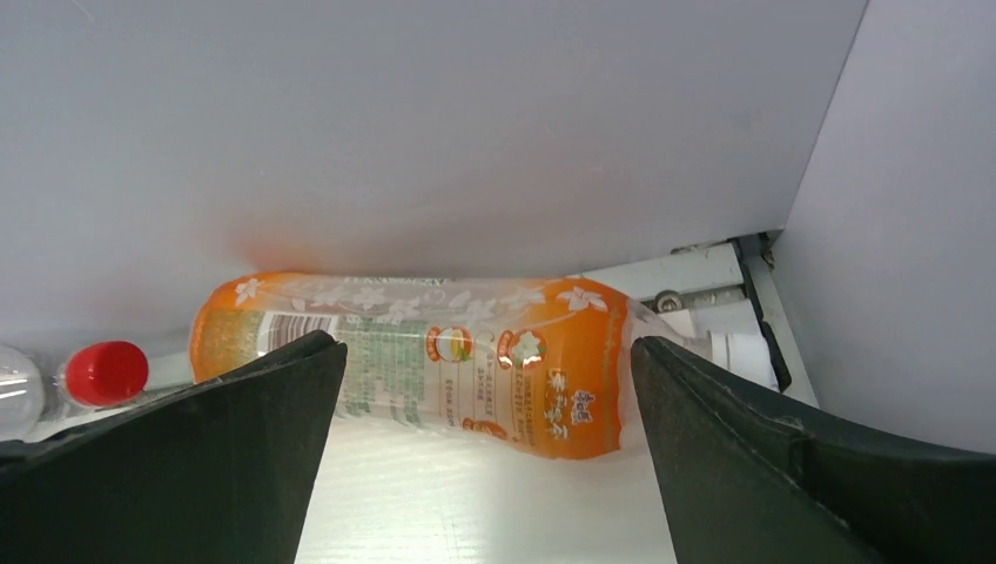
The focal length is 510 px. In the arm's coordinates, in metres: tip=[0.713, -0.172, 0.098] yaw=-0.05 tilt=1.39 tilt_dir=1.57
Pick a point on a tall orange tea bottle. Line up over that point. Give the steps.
Tall orange tea bottle: pixel (492, 357)
Where the gripper would land: (499, 358)
Offset right in the picture ~ -0.002 m
Offset up in the picture ~ 0.001 m
Picture right, in the arm's axes = (cos(yaw), sin(yaw)) = (cos(-0.05), sin(-0.05)) = (0.999, -0.050)
Picture up, in the arm's axes = (-sin(yaw), cos(yaw)) = (0.050, 0.999)
Move = offset right * picture right + offset up * picture up = -0.002 * (0.999, -0.050) + 0.001 * (0.050, 0.999) = (-0.002, 0.001) m
Goal = tip + move = (0.713, -0.172) + (-0.002, 0.001) = (0.711, -0.171) m
Distance to move = sqrt((-0.002)**2 + 0.001**2) = 0.002 m
Lined up to begin with (within 0.02 m)? 0.002 < 0.02, so yes
